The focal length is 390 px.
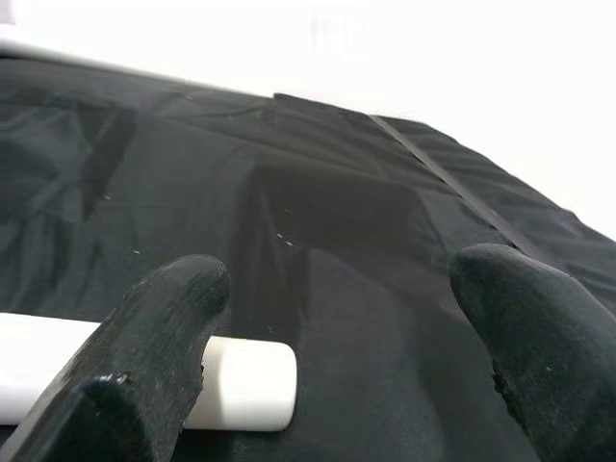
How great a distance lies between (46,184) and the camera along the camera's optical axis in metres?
0.226

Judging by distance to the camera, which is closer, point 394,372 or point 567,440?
point 567,440

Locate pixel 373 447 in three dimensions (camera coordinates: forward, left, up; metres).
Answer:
(0.121, -0.021, -0.069)

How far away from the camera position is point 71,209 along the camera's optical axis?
0.684 ft

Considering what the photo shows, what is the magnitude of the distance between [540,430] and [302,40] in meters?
0.609

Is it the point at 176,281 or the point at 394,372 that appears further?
the point at 394,372

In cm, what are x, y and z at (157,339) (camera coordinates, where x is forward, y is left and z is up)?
(6.3, 2.5, -1.8)

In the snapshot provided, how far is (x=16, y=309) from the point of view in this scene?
140 mm

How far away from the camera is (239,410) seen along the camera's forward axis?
0.112 metres

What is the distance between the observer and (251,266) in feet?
0.647

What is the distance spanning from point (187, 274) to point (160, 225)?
0.475ft

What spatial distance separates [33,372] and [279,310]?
3.60 inches

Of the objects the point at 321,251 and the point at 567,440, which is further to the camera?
the point at 321,251

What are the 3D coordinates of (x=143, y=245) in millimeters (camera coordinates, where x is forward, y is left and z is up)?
(192, 81, -9)

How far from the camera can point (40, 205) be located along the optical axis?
0.205 metres

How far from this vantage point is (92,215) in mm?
207

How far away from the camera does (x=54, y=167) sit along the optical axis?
24.5 centimetres

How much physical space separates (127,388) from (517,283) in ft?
0.236

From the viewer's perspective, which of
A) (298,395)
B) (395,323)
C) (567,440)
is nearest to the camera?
(567,440)

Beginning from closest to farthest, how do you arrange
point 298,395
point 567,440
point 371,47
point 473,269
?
1. point 567,440
2. point 473,269
3. point 298,395
4. point 371,47

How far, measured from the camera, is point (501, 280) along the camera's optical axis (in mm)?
81

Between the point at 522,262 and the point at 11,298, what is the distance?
169 millimetres

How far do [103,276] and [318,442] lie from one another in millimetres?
112
